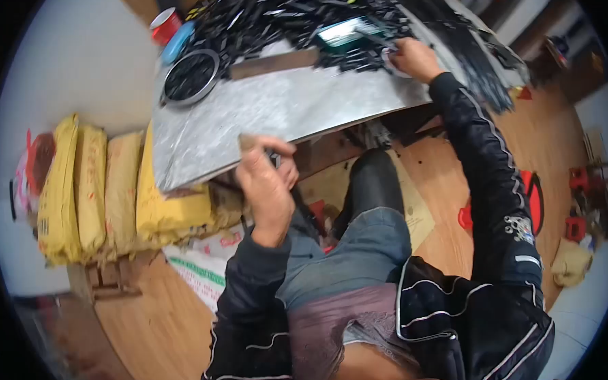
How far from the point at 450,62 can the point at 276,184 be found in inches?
21.12

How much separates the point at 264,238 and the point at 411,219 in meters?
1.065

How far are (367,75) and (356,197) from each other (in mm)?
334

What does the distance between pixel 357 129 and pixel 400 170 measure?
35.2cm

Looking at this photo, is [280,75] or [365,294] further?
[280,75]

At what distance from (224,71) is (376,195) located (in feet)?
1.523

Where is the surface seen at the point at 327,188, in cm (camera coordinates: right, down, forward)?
(12.5, -0.6, 113.1)

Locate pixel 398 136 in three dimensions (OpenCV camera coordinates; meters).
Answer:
(0.523, -0.296, 1.053)

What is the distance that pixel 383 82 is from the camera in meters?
0.361

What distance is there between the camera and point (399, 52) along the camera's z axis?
30.6cm

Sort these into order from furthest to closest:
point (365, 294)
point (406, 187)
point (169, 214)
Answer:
point (406, 187) > point (169, 214) > point (365, 294)

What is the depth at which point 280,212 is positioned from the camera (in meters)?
0.240

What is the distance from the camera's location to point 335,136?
1144mm

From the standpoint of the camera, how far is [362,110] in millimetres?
353

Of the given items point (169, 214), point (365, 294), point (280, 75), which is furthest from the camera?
point (169, 214)

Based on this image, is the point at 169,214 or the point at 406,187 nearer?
the point at 169,214

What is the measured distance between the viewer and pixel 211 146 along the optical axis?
35.1 centimetres

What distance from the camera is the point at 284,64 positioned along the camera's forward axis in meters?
0.364

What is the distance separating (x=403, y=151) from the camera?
112.4 centimetres

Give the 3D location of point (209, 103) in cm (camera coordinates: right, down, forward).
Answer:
(-19.2, -17.1, 36.5)

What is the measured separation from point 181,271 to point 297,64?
132.7 centimetres

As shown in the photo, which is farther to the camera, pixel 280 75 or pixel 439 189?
pixel 439 189

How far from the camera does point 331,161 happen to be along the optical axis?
1131mm
